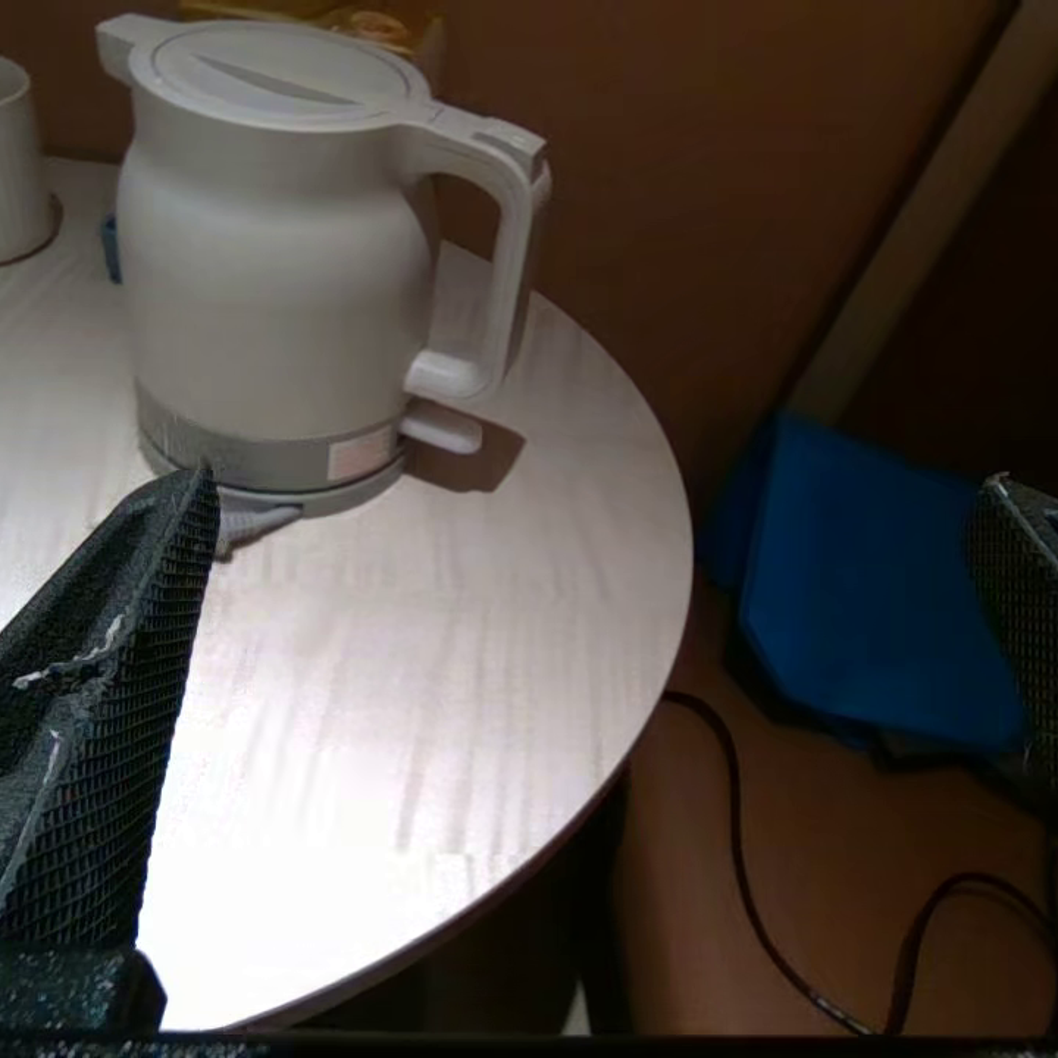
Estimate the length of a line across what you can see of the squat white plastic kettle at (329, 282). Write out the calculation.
Actual size: about 17.4 cm
Edges: (122, 287), (526, 278)
Apparent size = sqrt((526 - 122)^2 + (287 - 278)^2) = 404 px
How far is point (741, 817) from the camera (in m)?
0.733
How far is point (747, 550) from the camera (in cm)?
83.7
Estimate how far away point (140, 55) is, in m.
0.358
